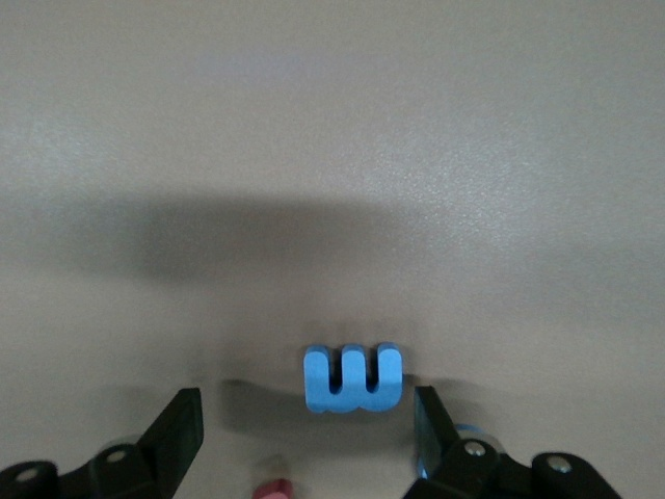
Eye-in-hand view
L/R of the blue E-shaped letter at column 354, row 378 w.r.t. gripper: Right
